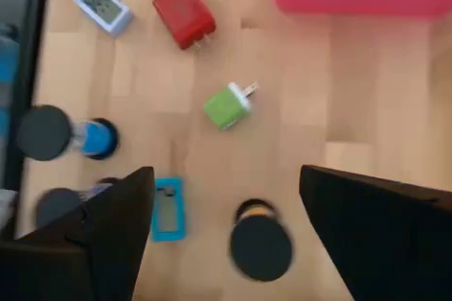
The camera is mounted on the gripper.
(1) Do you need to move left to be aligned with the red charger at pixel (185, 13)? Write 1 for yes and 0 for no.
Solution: 1
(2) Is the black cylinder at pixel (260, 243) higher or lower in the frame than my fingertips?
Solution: Lower
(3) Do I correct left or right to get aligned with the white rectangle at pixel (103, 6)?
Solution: Left
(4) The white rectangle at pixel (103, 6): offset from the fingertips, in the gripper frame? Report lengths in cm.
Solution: Left: 12.2 cm, up: 6.2 cm, forward: 27.5 cm
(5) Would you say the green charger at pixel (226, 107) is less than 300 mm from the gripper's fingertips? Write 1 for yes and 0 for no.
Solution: 1
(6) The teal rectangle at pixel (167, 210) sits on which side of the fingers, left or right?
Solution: Left
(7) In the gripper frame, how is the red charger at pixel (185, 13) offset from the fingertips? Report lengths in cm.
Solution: Left: 2.9 cm, up: 5.4 cm, forward: 23.8 cm
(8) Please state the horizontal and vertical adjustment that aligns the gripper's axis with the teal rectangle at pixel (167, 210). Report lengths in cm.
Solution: Left: 4.7 cm, down: 13.2 cm
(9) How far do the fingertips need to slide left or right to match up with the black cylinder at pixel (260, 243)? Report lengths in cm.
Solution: Right: 2.9 cm
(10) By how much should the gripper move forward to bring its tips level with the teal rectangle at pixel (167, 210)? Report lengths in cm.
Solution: 16.9 cm
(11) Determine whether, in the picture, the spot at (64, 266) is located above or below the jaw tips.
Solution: Below
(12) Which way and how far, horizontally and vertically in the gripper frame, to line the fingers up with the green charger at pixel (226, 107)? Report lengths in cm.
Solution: Right: 1.1 cm, down: 3.0 cm
